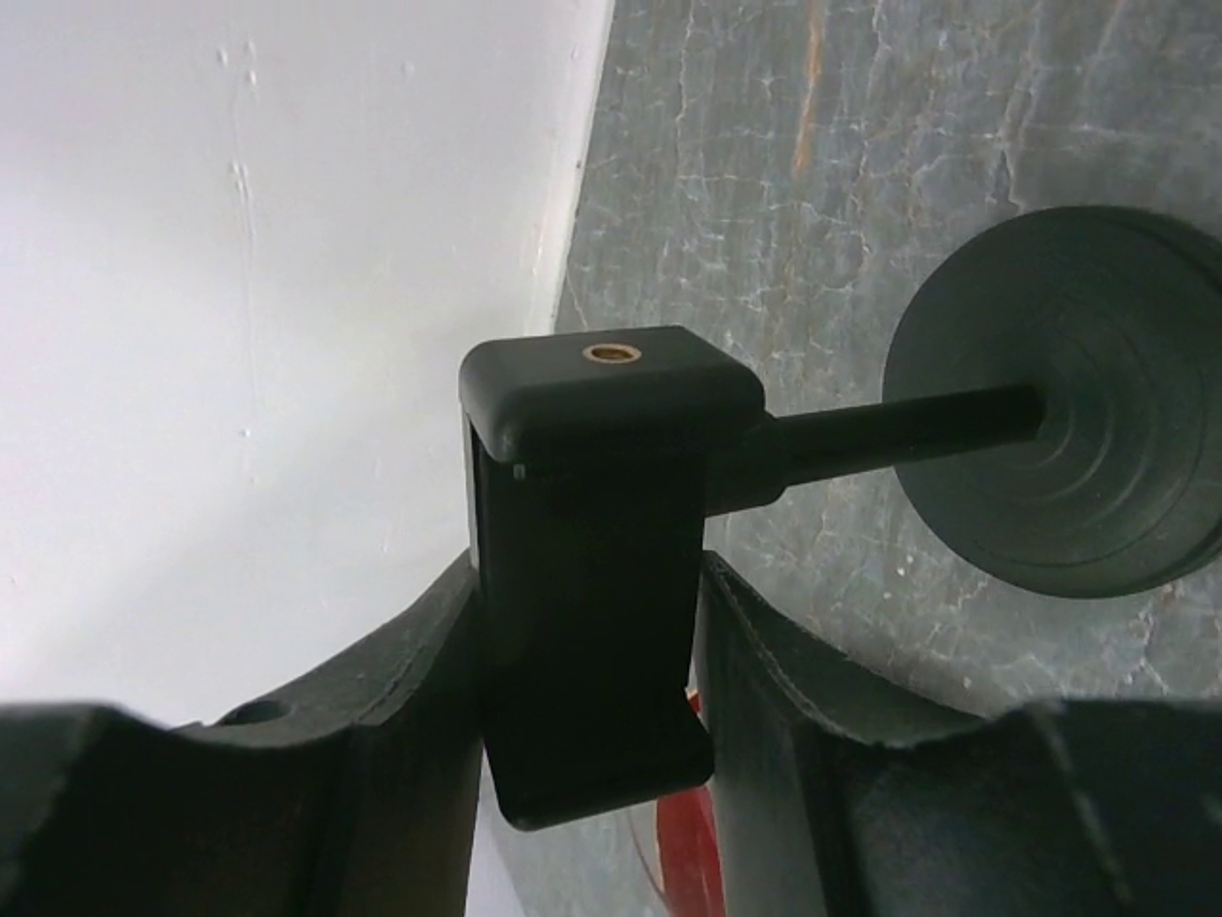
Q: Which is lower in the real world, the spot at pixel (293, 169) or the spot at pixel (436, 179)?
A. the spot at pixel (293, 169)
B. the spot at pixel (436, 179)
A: B. the spot at pixel (436, 179)
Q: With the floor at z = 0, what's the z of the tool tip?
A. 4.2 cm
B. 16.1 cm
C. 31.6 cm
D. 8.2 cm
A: B. 16.1 cm
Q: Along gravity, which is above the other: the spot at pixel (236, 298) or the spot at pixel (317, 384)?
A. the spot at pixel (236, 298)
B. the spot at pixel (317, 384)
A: A. the spot at pixel (236, 298)
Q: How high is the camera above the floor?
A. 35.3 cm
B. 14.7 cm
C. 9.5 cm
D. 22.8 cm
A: D. 22.8 cm
